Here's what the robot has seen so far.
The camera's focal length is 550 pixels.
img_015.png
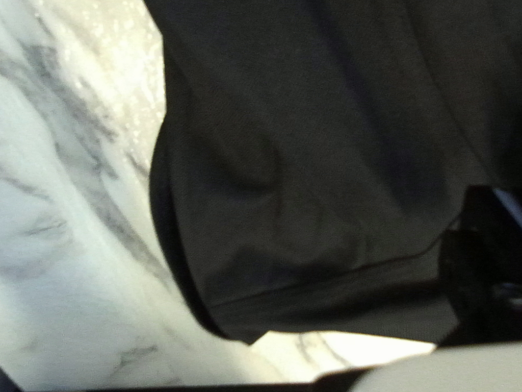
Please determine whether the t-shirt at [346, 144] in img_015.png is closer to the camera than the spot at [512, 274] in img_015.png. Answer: no
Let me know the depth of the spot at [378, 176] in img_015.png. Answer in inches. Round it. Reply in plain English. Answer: 7 inches or so.
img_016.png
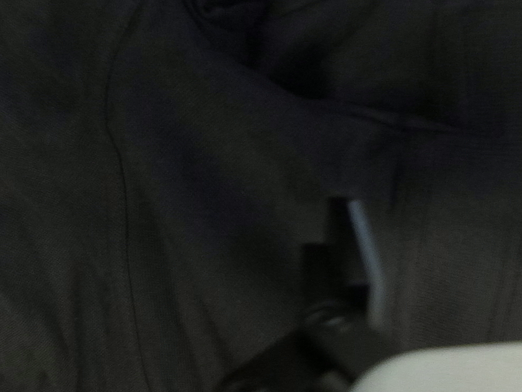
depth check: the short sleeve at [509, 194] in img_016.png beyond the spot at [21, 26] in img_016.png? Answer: no
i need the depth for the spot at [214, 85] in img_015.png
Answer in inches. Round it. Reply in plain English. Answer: About 7 inches.
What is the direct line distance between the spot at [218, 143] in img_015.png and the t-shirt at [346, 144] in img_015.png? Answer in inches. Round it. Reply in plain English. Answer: About 2 inches.
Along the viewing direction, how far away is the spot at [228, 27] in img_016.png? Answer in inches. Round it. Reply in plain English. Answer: The spot at [228, 27] in img_016.png sits about 7 inches away.
